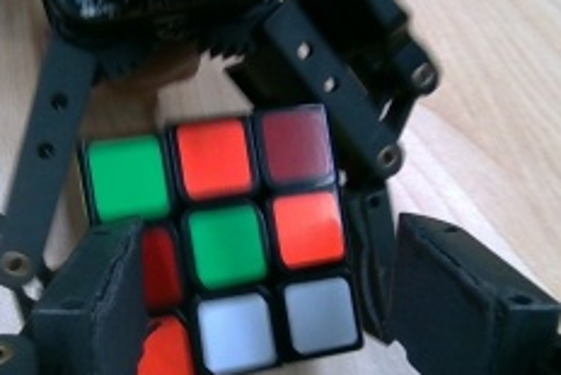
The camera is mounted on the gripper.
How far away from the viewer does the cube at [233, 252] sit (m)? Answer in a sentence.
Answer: Along the camera's viewing axis, the cube at [233, 252] is 0.093 m out.
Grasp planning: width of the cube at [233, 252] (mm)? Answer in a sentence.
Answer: The true width of the cube at [233, 252] is 13 mm.
